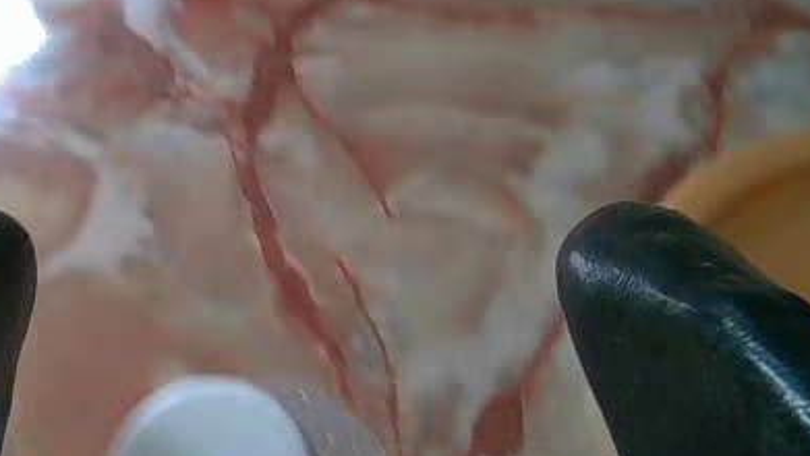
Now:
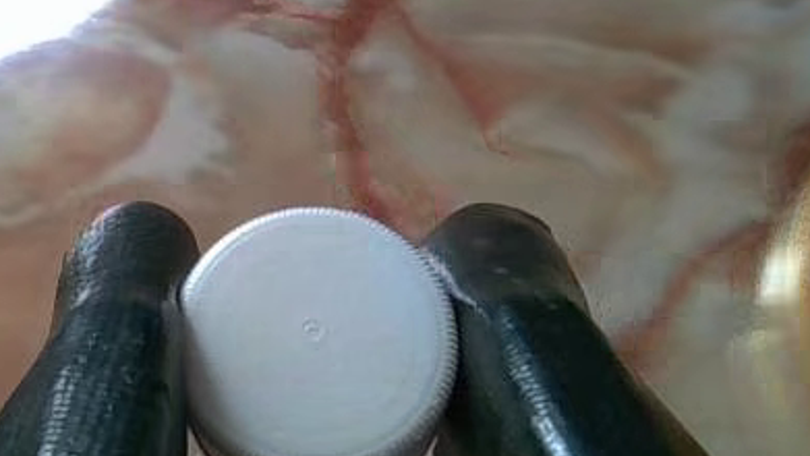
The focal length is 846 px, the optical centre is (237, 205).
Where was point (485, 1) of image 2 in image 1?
[375, 78]
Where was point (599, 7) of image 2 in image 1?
[474, 78]
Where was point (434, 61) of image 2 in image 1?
[333, 137]
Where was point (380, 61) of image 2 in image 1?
[285, 140]
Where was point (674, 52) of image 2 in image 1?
[539, 116]
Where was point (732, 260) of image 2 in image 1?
hidden
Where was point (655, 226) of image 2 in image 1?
[531, 276]
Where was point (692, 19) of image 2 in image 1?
[553, 84]
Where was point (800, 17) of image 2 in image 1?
[643, 77]
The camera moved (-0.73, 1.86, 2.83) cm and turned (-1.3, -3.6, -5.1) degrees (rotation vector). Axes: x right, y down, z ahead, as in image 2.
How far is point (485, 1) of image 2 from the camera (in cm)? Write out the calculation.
Same point in image 1: (375, 78)
Lens distortion: small
With the camera's turn undone = (375, 78) rotated by (1.3, 3.6, 5.1) degrees = (443, 72)
Disparity in y = 72 − 1 = 71 px
Pixels from centre = 72 − 205 = -133 px
Depth = (focal length × move down − pixels from centre × move ahead) / disparity = (846 × 1.86 − (-133) × 2.83) / 71 = (1573.56 − (-376.39)) / 71 = 1949.95 / 71 = 27.5 cm
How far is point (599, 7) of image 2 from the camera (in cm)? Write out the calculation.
Same point in image 1: (474, 78)
Lens distortion: small
With the camera's turn undone = (474, 78) rotated by (1.3, 3.6, 5.1) degrees = (545, 80)
Disparity in y = 80 − 7 = 73 px
Pixels from centre = 80 − 205 = -125 px
Depth = (focal length × move down − pixels from centre × move ahead) / disparity = (846 × 1.86 − (-125) × 2.83) / 73 = (1573.56 − (-353.75)) / 73 = 1927.31 / 73 = 26.4 cm
